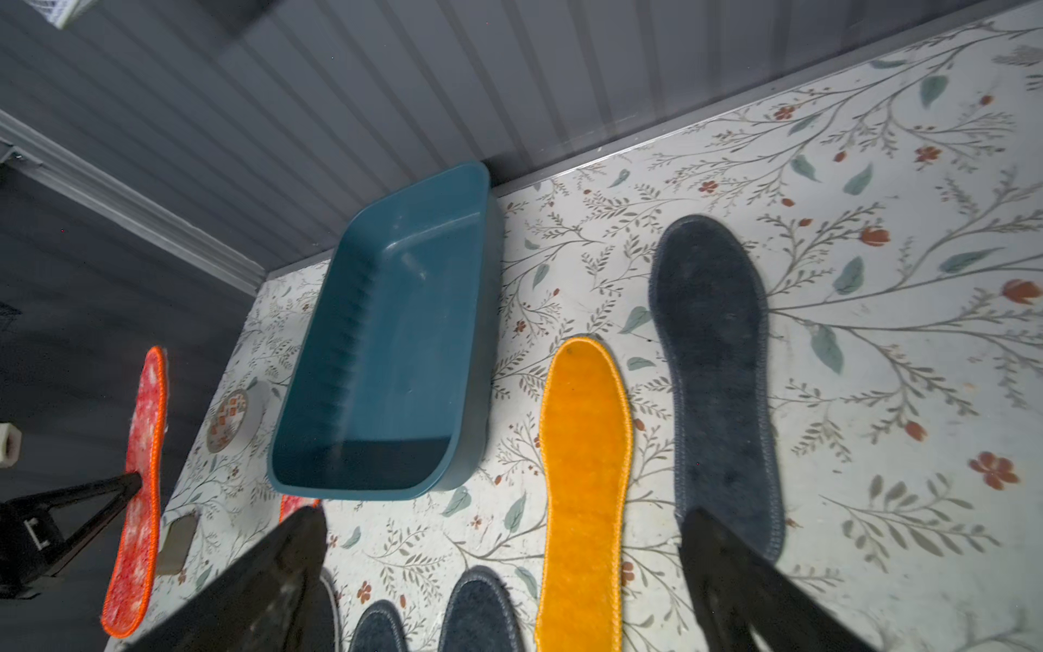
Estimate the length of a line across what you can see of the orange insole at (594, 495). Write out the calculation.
Real size ≈ 6.0 cm
Opposite edges: (548, 494), (625, 496)
Size in the image = √((625 − 548)² + (496 − 494)²) = 77 px
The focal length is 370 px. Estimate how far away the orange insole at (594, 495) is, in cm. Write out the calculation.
Depth = focal length × real size / size in the image = 370 × 6.0 / 77 = 28.8 cm
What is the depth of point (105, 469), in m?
0.57
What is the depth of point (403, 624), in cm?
31.5
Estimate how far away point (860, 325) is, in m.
0.25
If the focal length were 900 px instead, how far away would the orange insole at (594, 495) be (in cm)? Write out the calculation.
Depth = focal length × real size / size in the image = 900 × 6.0 / 77 = 70.1 cm
